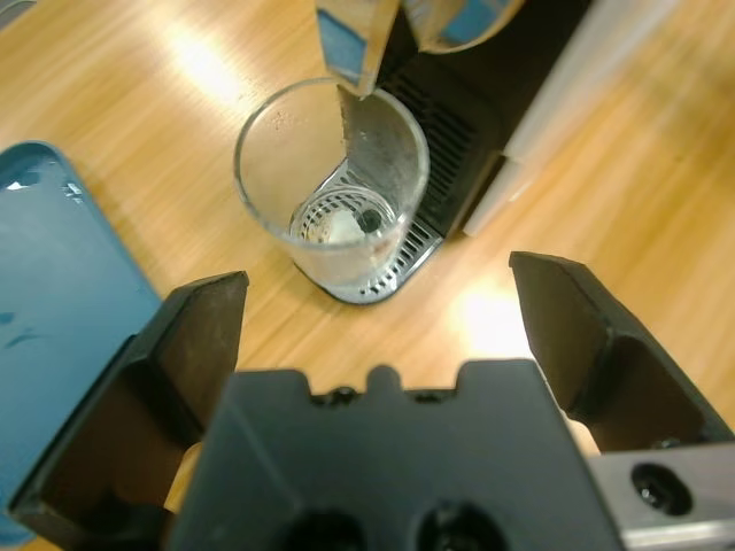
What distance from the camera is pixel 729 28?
28.9 centimetres

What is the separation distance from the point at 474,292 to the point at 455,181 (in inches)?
3.57

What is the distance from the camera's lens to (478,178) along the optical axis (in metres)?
0.151

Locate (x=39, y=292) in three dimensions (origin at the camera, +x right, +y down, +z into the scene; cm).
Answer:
(-22.2, -0.4, 22.2)

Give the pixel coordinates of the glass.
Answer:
(332, 188)

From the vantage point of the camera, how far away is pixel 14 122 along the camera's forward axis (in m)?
0.249

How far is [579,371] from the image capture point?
0.268ft

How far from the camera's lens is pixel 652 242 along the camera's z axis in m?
0.241

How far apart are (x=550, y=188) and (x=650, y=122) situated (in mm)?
106

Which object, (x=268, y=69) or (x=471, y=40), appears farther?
(x=268, y=69)

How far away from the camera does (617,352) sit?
7.3cm

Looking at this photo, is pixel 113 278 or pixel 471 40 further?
pixel 113 278

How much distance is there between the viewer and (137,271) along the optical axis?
0.729 ft

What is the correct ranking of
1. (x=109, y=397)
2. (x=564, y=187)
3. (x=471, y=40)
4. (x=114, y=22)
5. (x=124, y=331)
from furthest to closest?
(x=114, y=22), (x=564, y=187), (x=124, y=331), (x=471, y=40), (x=109, y=397)

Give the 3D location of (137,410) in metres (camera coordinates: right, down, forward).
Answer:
(-0.050, 0.024, 0.072)

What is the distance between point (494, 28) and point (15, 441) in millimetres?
320

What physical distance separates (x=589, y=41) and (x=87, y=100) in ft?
1.095

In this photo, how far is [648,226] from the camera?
0.244m
